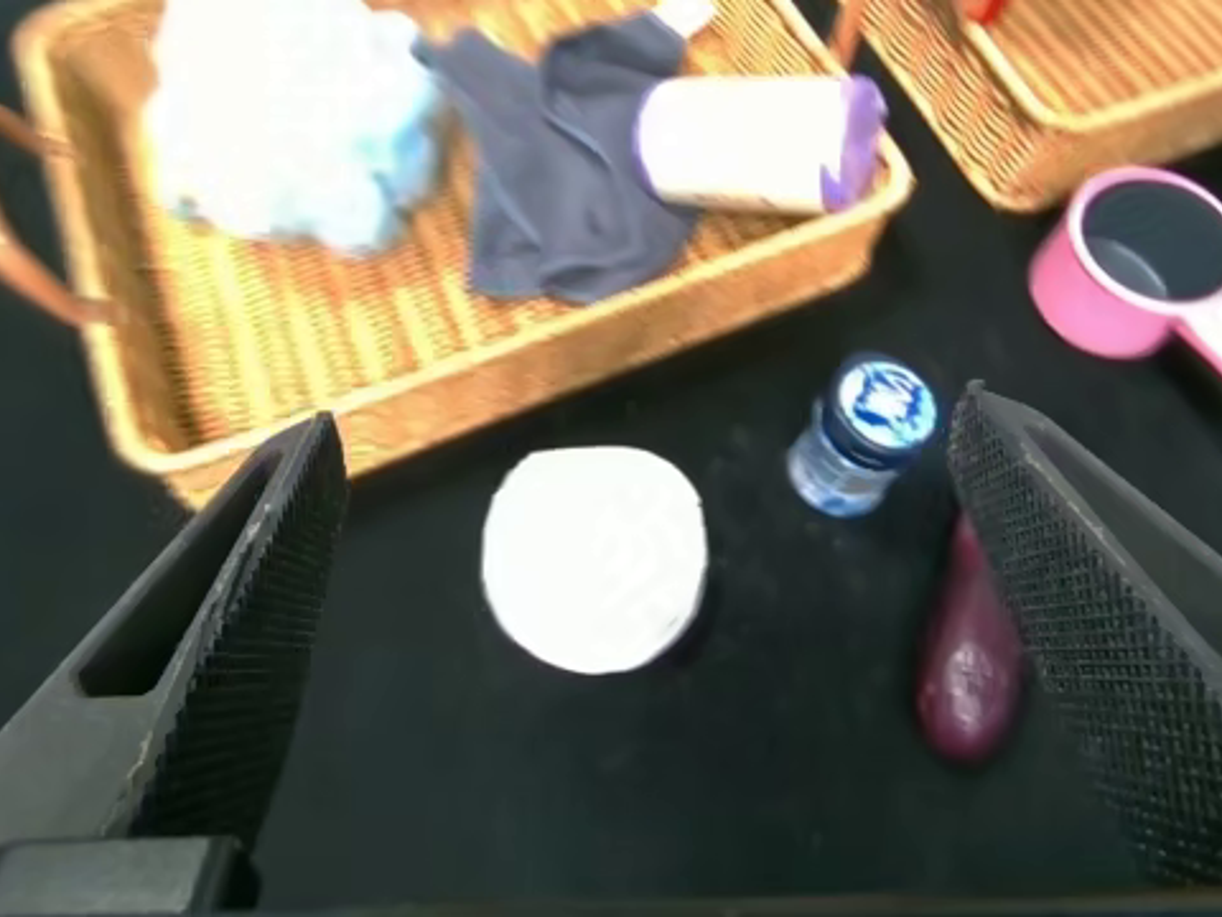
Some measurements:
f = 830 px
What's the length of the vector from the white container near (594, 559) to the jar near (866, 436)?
0.131 metres
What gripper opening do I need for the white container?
0.106 metres
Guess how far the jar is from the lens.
0.340 metres
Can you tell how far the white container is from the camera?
0.379 metres
